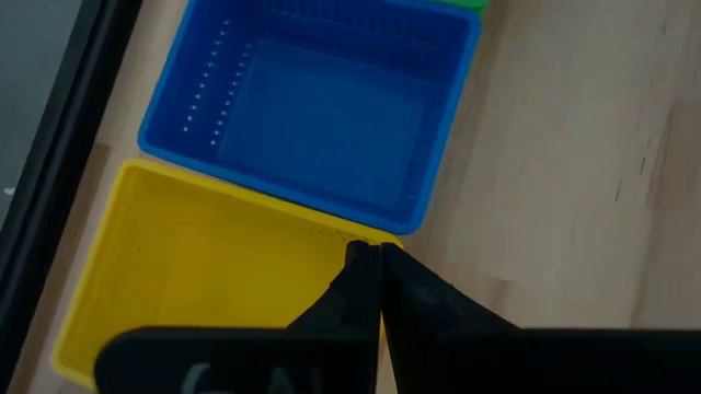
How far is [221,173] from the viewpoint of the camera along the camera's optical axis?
7.05 inches

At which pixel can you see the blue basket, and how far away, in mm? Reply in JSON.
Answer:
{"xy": [313, 109], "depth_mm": 243}

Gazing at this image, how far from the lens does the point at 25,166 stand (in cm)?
25.3

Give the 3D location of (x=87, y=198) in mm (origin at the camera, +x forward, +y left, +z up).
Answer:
(267, 203, 2)

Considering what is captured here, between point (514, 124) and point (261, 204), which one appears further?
point (514, 124)

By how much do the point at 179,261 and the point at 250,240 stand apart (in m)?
0.049

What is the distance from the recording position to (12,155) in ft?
0.877

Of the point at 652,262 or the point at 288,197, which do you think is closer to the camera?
the point at 288,197

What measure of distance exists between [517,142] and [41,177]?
0.332 meters

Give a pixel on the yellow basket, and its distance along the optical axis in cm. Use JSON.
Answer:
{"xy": [207, 263], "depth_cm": 23.6}

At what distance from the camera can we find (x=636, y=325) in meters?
0.209

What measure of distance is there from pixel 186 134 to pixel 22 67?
0.618ft

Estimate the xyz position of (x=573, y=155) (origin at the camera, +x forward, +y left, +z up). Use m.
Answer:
(0.226, -0.141, 0.029)

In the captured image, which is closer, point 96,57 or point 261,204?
point 261,204

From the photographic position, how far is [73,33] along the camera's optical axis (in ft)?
0.865

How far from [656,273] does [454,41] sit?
0.604 ft

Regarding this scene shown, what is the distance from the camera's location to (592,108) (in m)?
0.228

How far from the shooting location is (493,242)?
226 mm

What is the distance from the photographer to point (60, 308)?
0.258 metres
